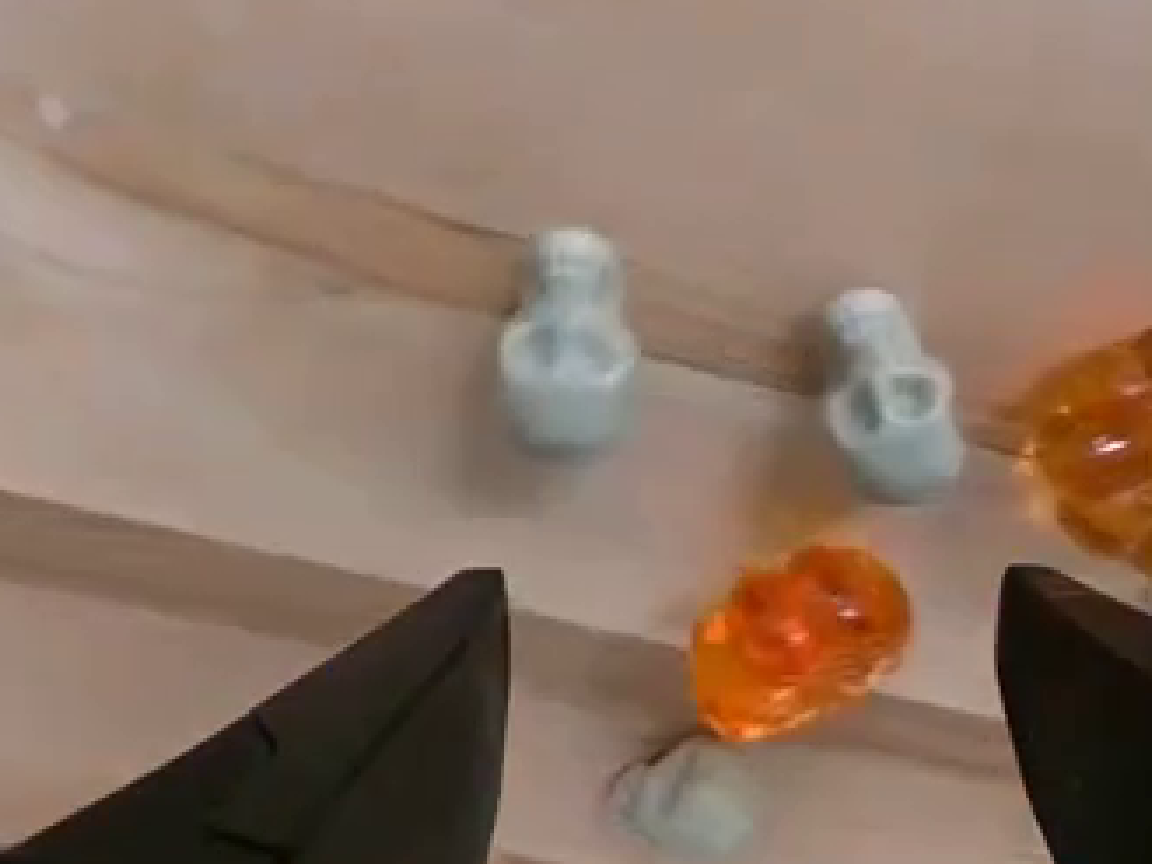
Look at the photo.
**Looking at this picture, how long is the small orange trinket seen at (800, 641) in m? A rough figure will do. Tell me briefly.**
Around 0.02 metres long.

